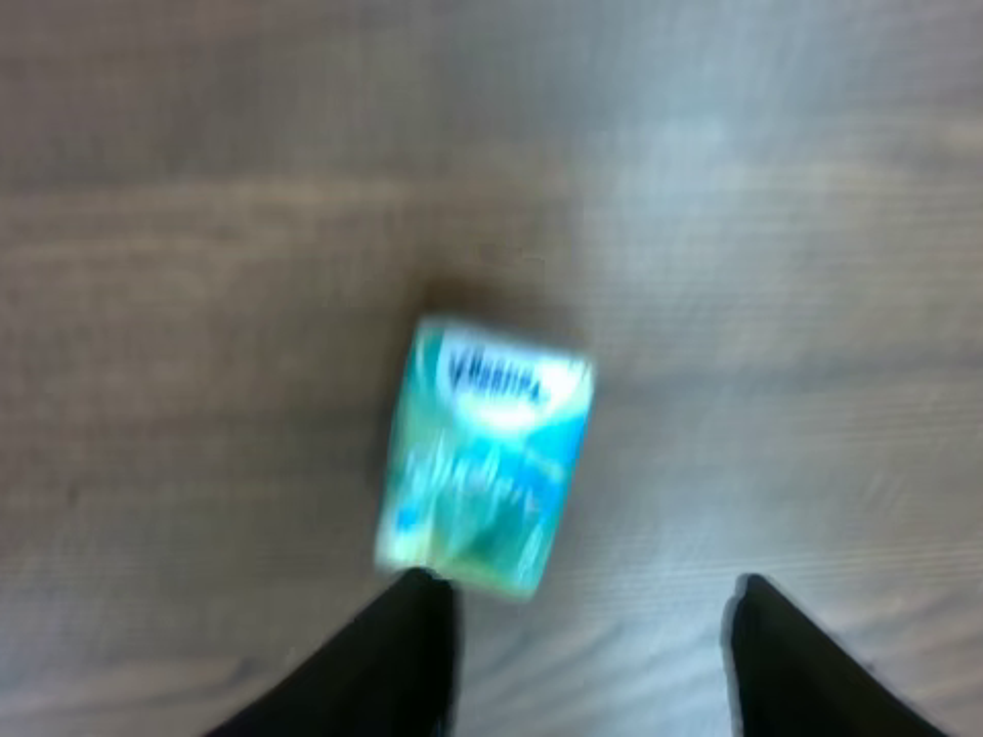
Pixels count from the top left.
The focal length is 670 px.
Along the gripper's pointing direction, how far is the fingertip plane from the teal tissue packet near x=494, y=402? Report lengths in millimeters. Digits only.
94
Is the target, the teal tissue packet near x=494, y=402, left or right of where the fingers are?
left
